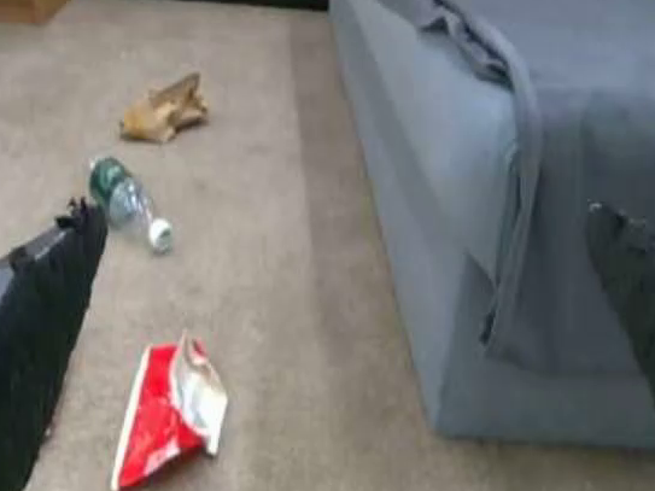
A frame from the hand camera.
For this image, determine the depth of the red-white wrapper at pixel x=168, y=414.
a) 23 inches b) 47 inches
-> a
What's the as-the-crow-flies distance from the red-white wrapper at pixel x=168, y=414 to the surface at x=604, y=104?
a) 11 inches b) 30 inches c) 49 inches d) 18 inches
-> d
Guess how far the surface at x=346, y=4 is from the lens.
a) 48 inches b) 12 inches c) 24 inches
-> a
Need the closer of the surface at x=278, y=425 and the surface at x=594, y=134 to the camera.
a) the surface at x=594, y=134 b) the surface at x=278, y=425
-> a
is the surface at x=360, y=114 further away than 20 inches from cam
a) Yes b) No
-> a
